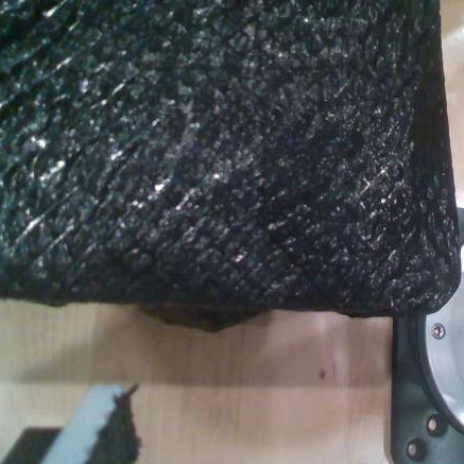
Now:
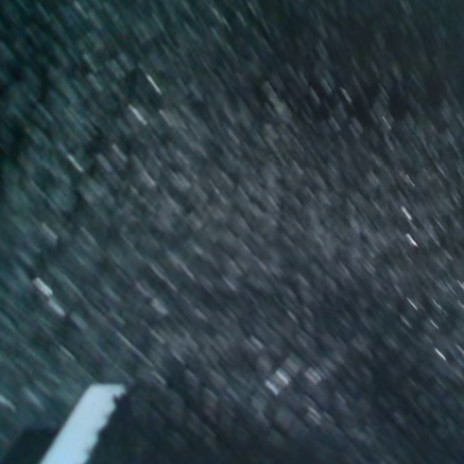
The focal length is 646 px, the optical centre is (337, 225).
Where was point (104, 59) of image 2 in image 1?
out of view
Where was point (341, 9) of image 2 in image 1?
out of view
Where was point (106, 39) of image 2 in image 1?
out of view
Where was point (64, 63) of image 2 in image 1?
out of view
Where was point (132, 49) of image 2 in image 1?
out of view
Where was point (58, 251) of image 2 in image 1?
out of view
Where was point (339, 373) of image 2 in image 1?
[222, 190]
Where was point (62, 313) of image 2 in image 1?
out of view
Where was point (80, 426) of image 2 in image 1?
on the gripper
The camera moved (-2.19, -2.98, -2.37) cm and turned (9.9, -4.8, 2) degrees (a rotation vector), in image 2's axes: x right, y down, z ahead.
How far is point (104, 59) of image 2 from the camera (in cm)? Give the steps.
Same point in image 1: out of view, so can't triangulate
Depth by eye ≈ 28.5 cm
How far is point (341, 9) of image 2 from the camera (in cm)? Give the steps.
Same point in image 1: out of view, so can't triangulate
Depth by eye ≈ 34.1 cm
